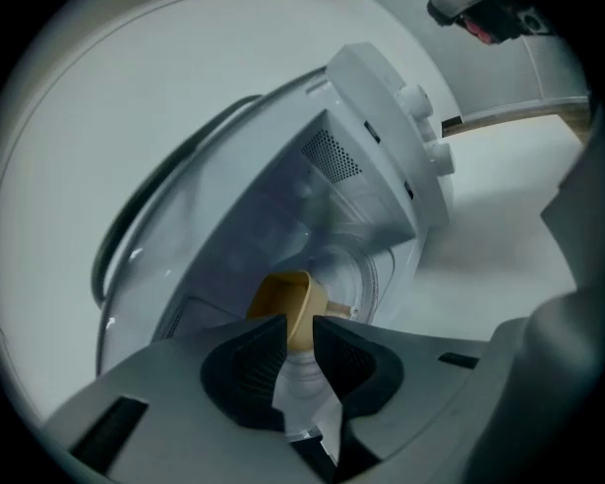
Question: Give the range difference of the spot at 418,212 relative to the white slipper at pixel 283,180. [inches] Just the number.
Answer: can't see any white slipper

Question: open microwave visible? Write 1 for yes and 0 for no.
Answer: 1

Question: Estimate the camera's range to the spot at 318,113. [inches] Just the number.
Answer: 3.7

Question: What's the camera's distance to the spot at 218,226? [inches] Just the number.
Answer: 2.9

